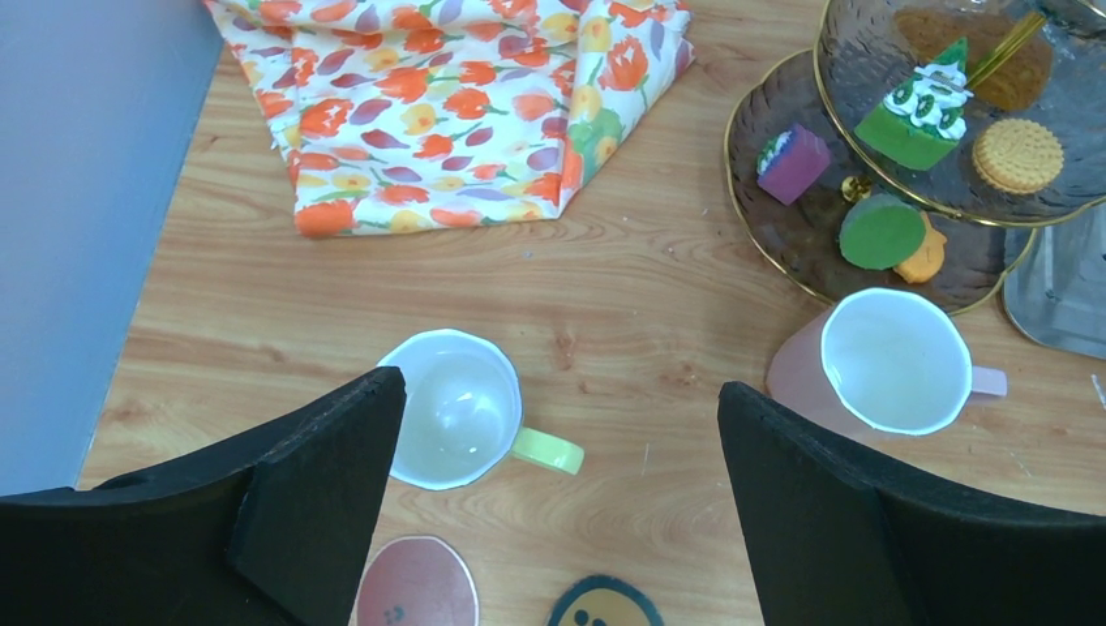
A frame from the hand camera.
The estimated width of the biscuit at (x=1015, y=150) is 46 millimetres.
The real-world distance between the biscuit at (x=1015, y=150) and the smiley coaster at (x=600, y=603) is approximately 377 millimetres.
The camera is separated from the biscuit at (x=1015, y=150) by 328 millimetres.
